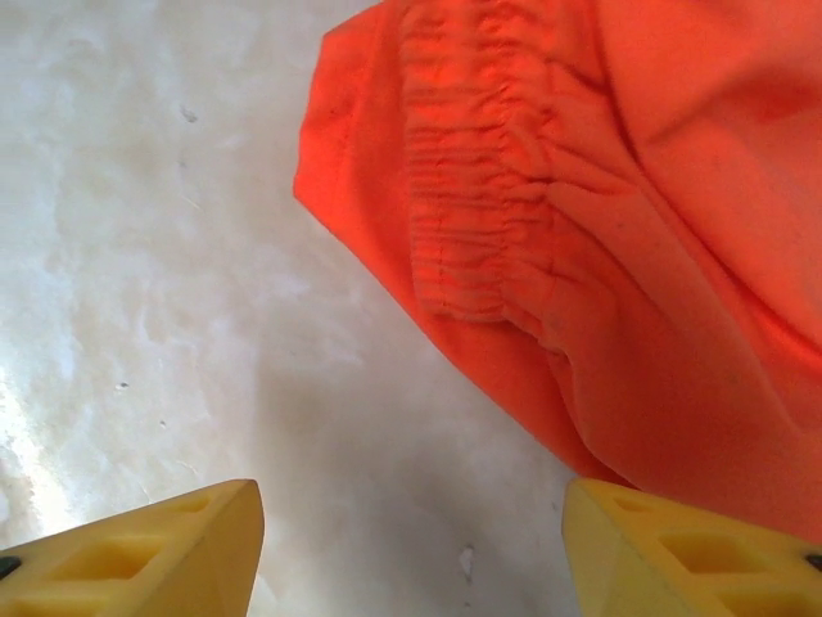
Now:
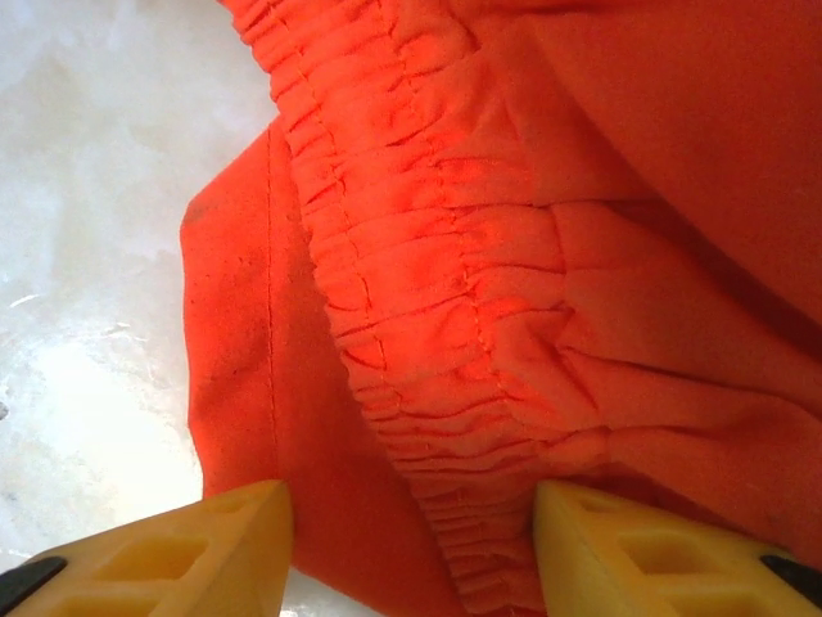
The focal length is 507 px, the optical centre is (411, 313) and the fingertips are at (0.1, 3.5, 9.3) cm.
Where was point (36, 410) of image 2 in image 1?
[213, 123]
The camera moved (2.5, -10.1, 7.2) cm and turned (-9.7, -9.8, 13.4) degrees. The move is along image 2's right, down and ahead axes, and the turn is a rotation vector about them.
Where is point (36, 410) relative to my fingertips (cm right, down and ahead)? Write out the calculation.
In image 1: (213, 123)
Lens distortion: small
With the camera's turn undone = (213, 123) rotated by (9.7, 9.8, -13.4) degrees = (248, 77)
Disparity in y = 77 - 410 = -333 px
Pixels from centre = 77 - 313 = -236 px
Depth = (focal length × move down - pixels from centre × move ahead) / disparity = (507 × (-10.1) - (-236) × 7.2) / (-333) = (-5120.7 - (-1699.2)) / (-333) = -3421.5 / (-333) = 10.3 cm
Right of the camera = (x - centre x) × depth / focal length = (36 - 411) × 10.3 / 507 = -7.6 cm
Down from the camera = (y - centre y) × depth / focal length = (410 - 313) × 10.3 / 507 = 2.0 cm
Offset = (right, down, depth) - fingertips = (-7.6, 2.0, 10.3) - (0.1, 3.5, 9.3) = (-7.7, -1.5, 1.0) cm
Is that point where the fingertips would close? no
